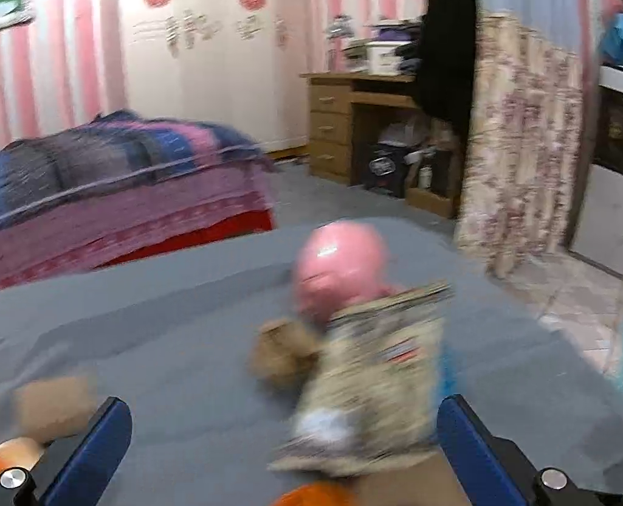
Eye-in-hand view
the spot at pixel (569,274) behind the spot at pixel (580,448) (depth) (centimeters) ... 125.1
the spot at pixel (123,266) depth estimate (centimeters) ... 40.3
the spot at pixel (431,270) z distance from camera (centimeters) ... 40.5
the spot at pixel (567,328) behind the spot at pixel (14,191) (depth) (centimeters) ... 27.5
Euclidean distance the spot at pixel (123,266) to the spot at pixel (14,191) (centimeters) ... 77.4
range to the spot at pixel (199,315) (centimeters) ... 32.1
